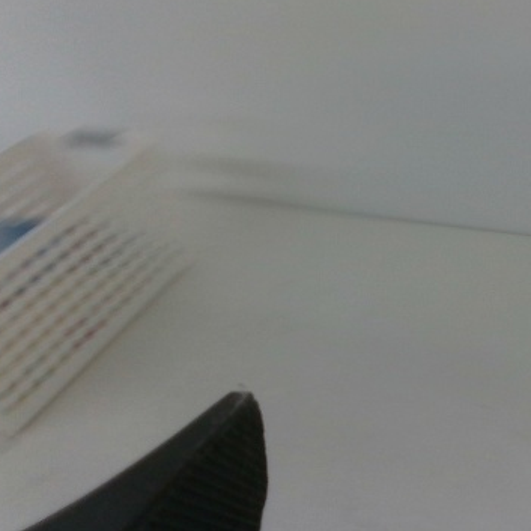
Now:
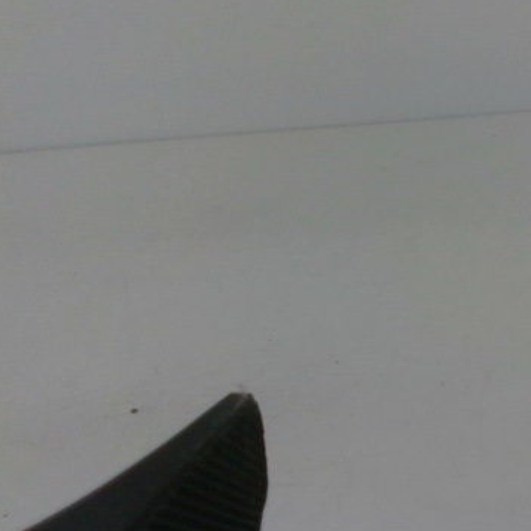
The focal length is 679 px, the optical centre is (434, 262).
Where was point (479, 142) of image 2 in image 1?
out of view
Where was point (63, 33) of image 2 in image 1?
[470, 153]
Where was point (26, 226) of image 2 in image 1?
[434, 350]
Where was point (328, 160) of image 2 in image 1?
out of view
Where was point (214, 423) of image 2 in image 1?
on the gripper
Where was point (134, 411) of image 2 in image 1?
out of view
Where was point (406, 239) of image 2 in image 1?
out of view
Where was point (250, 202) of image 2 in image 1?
out of view
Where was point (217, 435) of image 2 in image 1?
on the gripper
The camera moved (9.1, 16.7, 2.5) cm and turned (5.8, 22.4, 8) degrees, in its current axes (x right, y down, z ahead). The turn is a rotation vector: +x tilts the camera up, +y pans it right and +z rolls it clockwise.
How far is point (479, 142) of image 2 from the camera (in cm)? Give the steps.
Same point in image 1: out of view, so can't triangulate
Depth by eye: about 56.8 cm
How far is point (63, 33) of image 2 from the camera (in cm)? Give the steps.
Same point in image 1: (470, 153)
Lens distortion: small
Corrected for the turn = (470, 153) rotated by (-5.8, -22.4, -8) degrees = (185, 234)
Disparity in y = 234 - 33 = 201 px
Pixels from centre = 234 - 262 = -28 px
Depth = (focal length * move down - pixels from centre * move ahead) / disparity = (679 * 16.7 - (-28) * 2.5) / 201 = (11339.3 - (-70)) / 201 = 11409.3 / 201 = 56.8 cm
